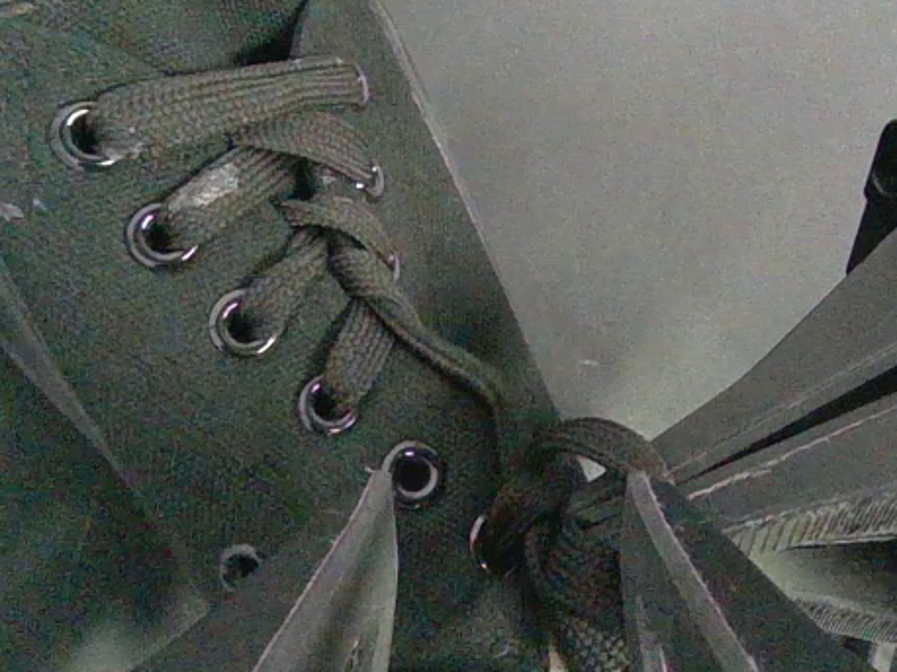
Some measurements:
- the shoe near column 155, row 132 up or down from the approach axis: up
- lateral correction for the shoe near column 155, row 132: left
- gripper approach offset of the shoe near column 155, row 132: 0.028 meters
